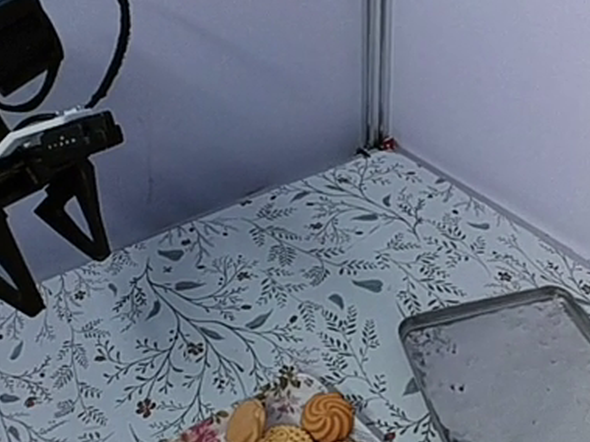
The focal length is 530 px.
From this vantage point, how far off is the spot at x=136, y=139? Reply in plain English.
From the viewpoint of this photo, the spot at x=136, y=139 is 634 mm away.
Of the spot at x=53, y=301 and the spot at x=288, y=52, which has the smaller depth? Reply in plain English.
Of the spot at x=53, y=301 and the spot at x=288, y=52, nearest the camera position is the spot at x=53, y=301.
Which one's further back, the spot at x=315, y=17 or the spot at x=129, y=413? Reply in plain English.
Of the spot at x=315, y=17 and the spot at x=129, y=413, the more distant from the viewpoint is the spot at x=315, y=17.
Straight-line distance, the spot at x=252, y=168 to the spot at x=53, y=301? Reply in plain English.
A straight line from the spot at x=252, y=168 to the spot at x=53, y=301 would be 333 mm long.
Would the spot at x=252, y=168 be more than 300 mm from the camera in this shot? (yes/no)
yes
